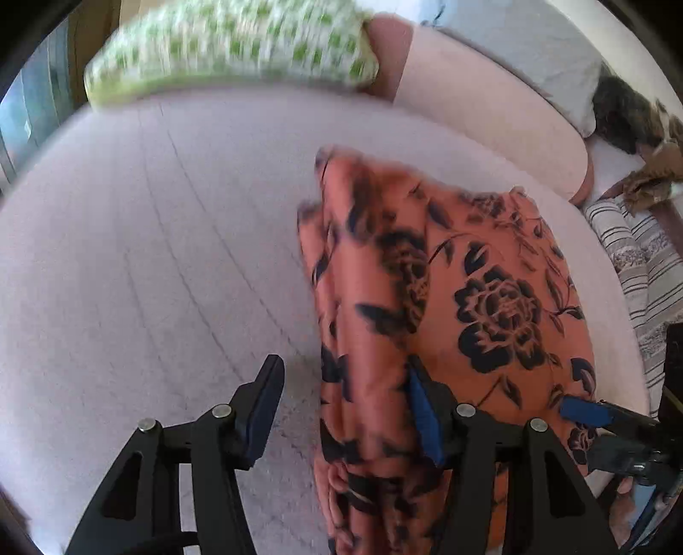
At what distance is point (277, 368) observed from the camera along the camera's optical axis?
0.109m

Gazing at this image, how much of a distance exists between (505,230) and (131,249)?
0.907ft

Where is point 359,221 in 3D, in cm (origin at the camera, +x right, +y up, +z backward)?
(0.9, 3.4, -12.3)

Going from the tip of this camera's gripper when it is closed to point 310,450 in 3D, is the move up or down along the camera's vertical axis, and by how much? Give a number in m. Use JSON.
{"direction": "down", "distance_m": 0.042}

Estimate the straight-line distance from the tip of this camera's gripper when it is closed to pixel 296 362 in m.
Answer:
0.023

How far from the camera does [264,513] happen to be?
0.087 metres

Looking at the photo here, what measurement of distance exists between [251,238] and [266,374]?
9.9 centimetres

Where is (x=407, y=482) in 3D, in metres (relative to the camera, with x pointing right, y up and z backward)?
(0.028, -0.079, -0.086)

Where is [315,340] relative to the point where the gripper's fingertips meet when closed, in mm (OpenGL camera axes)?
(-13, 9, -12)

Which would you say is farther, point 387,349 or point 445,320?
point 445,320

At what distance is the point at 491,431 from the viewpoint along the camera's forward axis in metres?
0.063

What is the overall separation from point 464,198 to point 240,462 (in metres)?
0.216

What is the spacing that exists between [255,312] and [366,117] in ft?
1.088

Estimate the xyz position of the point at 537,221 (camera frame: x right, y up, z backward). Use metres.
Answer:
(0.198, 0.071, -0.202)

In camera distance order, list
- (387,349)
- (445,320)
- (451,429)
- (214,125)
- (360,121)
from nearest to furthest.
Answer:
1. (451,429)
2. (387,349)
3. (445,320)
4. (214,125)
5. (360,121)

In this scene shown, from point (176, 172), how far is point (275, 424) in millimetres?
212

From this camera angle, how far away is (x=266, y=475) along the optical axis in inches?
3.85

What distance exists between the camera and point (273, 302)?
0.147 metres

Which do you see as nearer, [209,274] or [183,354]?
[183,354]

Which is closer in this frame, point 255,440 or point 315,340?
point 255,440

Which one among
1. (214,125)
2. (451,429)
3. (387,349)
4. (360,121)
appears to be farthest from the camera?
(360,121)

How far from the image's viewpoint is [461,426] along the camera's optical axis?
69 mm

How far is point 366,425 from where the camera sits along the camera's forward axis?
0.311 feet

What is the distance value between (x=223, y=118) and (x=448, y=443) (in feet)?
1.132

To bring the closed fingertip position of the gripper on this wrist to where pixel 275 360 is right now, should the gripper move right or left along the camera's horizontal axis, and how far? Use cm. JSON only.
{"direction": "left", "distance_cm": 2.8}

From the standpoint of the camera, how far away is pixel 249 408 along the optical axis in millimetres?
78

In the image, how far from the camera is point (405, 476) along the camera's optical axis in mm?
86
